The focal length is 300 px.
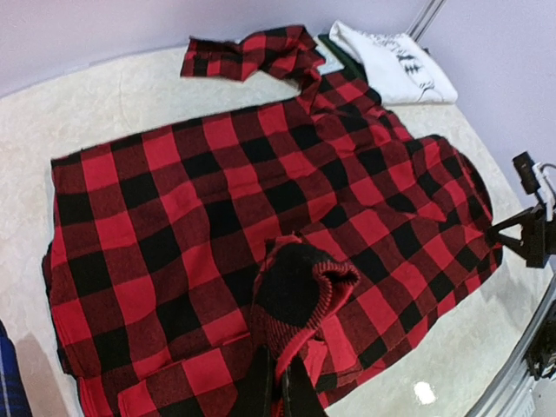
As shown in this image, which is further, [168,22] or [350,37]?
[350,37]

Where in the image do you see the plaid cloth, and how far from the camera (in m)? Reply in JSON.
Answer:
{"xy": [300, 286], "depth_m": 0.090}

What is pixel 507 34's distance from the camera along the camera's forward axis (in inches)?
17.63

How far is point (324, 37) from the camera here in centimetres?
53.9

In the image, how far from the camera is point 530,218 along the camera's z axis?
0.936ft

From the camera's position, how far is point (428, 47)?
25.87 inches

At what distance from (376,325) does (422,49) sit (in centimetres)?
69.9

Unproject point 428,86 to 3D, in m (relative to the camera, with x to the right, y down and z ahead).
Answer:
(0.316, -0.243, 0.523)

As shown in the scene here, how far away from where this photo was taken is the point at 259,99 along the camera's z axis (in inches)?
16.48

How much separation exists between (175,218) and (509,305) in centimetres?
53.5

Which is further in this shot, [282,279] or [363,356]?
[363,356]

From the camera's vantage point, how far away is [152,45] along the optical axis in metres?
0.421

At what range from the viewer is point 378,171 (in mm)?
406

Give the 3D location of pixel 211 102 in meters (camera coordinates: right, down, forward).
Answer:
(-0.090, -0.142, 0.392)

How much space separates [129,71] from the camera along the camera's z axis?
385 millimetres

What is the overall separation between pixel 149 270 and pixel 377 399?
28.5 centimetres

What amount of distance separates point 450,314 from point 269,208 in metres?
0.289

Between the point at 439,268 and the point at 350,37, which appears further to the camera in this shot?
the point at 350,37
